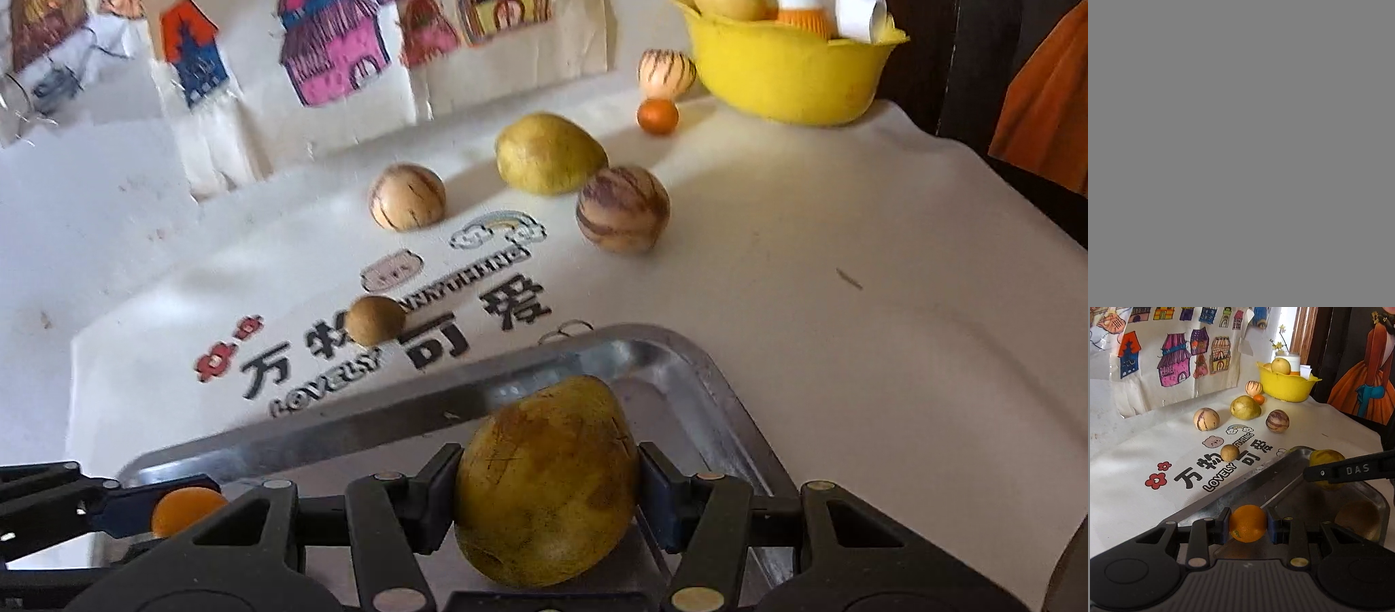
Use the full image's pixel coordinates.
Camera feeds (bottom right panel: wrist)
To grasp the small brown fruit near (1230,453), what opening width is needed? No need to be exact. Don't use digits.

three centimetres

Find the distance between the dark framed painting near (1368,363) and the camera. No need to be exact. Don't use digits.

sixty-five centimetres

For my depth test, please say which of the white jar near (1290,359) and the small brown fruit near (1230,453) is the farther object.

the white jar

